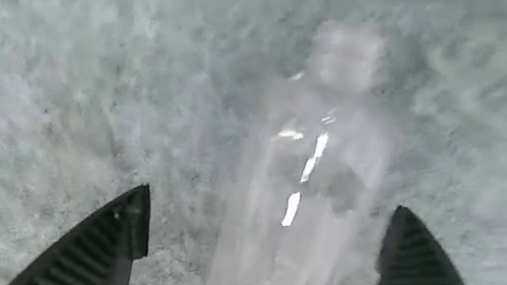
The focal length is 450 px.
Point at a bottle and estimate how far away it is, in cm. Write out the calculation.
Pixel: (300, 202)
Opposite edges: (236, 183), (359, 225)
Span in the image = sqrt((359 - 236)**2 + (225 - 183)**2) = 130 px
Physical span ~ 5.0 cm
Distance = focal length * physical span / span in the image = 450 * 5.0 / 130 = 17.3 cm
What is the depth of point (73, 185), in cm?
16.7
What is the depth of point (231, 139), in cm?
15.9
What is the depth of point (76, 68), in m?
0.150
